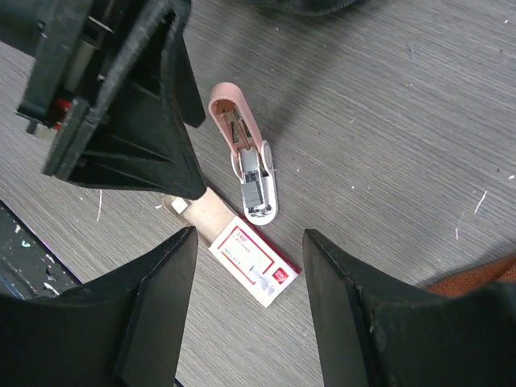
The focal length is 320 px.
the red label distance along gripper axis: 2.9 centimeters.
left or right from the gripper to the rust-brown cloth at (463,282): Right.
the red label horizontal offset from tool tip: 2.3 centimeters to the right.
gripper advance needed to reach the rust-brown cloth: 0.8 centimeters.
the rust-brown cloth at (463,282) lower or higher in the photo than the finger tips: Lower.
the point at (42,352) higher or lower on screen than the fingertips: Lower.
